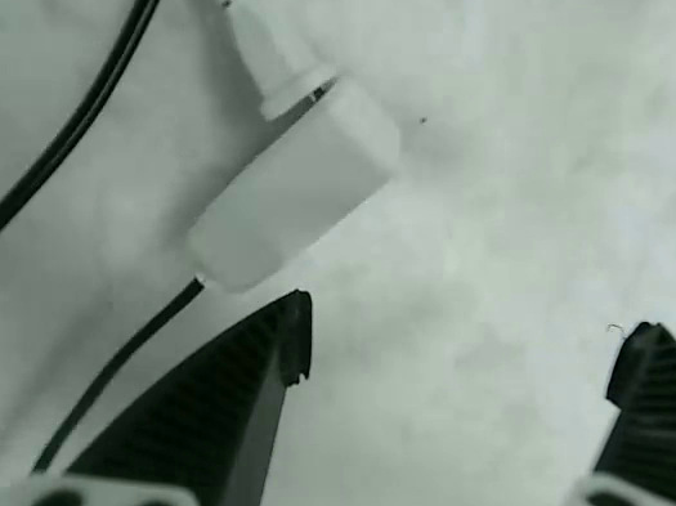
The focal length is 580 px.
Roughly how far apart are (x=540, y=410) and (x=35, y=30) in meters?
0.18

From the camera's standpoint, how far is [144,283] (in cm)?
17.5

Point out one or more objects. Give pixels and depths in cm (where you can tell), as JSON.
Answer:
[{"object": "thin black cord", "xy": [121, 356]}, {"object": "table", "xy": [546, 125], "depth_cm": 14.7}]

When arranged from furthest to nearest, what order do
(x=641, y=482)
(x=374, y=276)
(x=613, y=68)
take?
(x=374, y=276)
(x=613, y=68)
(x=641, y=482)

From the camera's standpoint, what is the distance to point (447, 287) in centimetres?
17.3

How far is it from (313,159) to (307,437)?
0.11 m

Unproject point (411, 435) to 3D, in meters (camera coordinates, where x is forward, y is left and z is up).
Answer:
(0.205, -0.025, -0.063)

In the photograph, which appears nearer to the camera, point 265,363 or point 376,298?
point 265,363

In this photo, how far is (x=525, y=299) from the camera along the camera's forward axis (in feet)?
0.57

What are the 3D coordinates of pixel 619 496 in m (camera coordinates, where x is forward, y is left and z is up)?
(0.074, -0.035, -0.030)

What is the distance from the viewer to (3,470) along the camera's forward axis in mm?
221

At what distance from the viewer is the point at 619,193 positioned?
0.16 metres

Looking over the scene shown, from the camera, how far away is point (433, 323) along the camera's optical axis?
18.0 centimetres

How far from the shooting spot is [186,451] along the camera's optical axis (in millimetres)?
87

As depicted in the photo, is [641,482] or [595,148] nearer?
[641,482]

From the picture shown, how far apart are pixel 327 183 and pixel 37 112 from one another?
0.08 metres

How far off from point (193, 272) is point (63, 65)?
6.5cm

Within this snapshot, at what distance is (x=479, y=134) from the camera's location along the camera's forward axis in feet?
0.49
